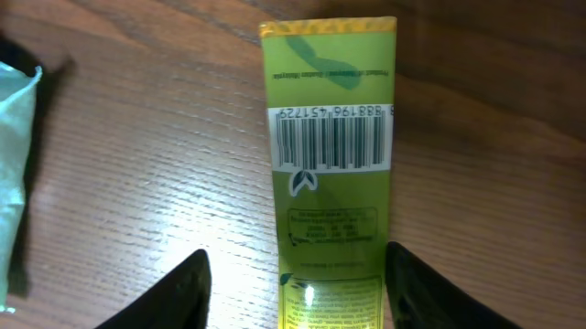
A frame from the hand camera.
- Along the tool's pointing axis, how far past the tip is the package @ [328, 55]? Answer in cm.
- about 1.2 cm
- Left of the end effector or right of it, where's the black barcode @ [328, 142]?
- right
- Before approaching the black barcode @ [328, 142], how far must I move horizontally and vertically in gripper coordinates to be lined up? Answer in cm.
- 1.1 cm to the right and 4.2 cm up
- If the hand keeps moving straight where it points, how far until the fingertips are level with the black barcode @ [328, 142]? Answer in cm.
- about 0.6 cm
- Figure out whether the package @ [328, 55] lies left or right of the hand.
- right
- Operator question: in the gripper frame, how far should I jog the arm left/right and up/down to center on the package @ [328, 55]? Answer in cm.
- 1.0 cm to the right and 6.4 cm up
